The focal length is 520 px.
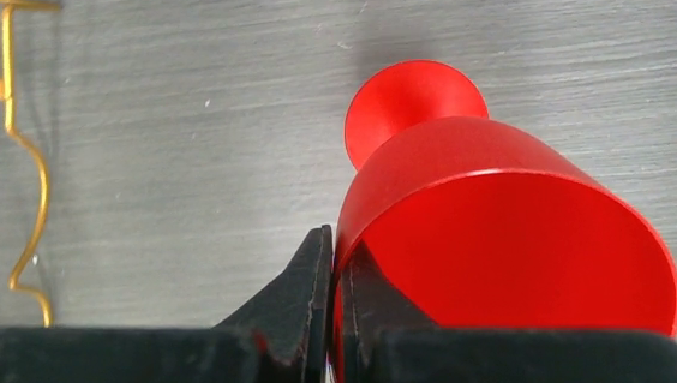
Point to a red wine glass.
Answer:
[489,214]

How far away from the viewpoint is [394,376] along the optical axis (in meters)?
0.032

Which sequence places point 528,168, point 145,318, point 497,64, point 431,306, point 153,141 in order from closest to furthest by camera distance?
point 528,168
point 431,306
point 497,64
point 153,141
point 145,318

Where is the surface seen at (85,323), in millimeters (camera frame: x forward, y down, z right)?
(386, 98, -187)

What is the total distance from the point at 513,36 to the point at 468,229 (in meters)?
0.200

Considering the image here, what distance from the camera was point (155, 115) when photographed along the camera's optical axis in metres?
0.343

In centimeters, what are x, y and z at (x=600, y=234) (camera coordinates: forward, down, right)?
(14.0, 1.2, 7.2)

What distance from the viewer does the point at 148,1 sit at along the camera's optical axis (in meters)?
0.325

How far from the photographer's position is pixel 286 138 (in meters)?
0.343

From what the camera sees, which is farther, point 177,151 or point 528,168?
point 177,151

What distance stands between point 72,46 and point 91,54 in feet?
0.043

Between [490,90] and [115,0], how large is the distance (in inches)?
9.60

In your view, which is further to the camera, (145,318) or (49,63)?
(145,318)

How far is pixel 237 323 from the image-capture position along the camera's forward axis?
3.18 inches

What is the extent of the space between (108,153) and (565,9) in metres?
0.309

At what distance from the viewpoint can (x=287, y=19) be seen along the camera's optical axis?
0.324 m

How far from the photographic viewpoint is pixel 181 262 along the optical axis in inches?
14.52

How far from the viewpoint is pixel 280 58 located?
0.330 m
